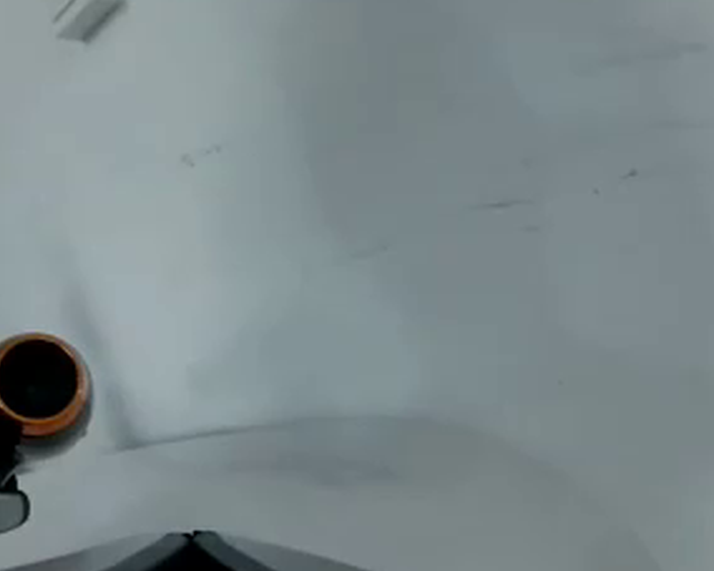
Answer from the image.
Q1. What's the range from the camera to the spot near (21,388)?
A1. About 15.1cm

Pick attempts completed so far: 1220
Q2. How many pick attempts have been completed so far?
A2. 1220 pick attempts

Q3. how far apart the spot near (21,388) and the spot at (114,230)
A3. About 36.2cm

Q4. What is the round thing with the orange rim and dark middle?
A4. A cup-like container, seen from above.

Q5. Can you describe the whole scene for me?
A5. The camera looks down on a mostly bare, pale grey surface with a few dark scuffs and soft shadows. A round, orange-rimmed object with a dark middle sits at the left edge, and part of a pale object shows at the top left. Dark and grey gripper parts poke in along the bottom.

Q6. What's the depth of the spot at (365,501) in this frame?
A6. About 27.8cm

Q7. Would you say the spot at (8,486) is behind the spot at (21,184), depth-wise, from the camera's view? Return a boolean.
A7. False

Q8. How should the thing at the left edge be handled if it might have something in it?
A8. Keep it upright and grip gently.

